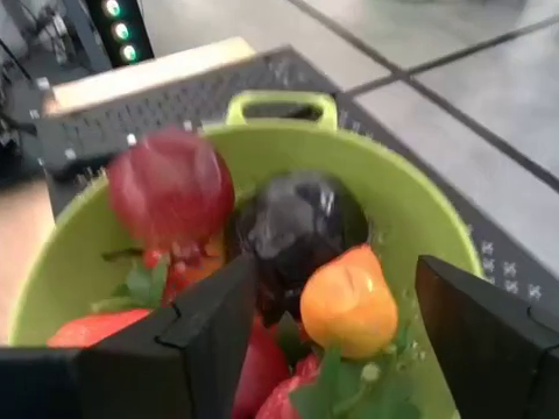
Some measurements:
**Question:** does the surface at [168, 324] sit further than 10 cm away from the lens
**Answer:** nope

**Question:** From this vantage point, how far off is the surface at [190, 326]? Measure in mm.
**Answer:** 66 mm

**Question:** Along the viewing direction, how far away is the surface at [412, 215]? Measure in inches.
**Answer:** 6 in

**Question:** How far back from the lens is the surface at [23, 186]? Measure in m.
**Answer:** 0.48 m

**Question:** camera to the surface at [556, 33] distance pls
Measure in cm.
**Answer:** 233 cm

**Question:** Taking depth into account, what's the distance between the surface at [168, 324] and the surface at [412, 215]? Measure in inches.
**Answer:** 5 in

